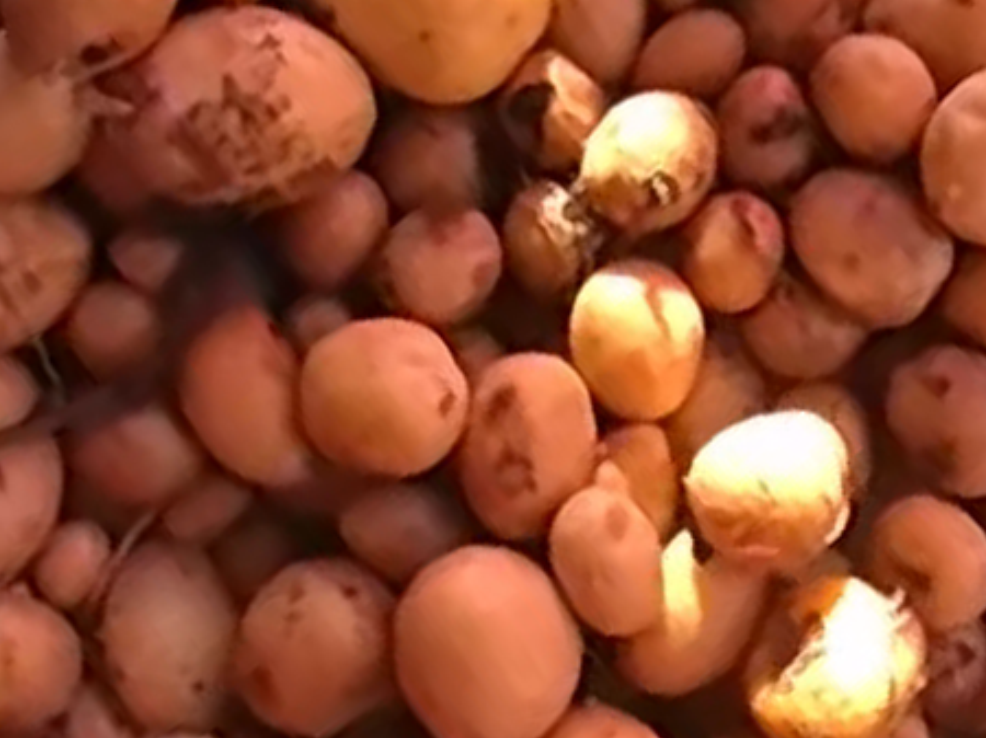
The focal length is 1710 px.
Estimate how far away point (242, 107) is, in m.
0.43
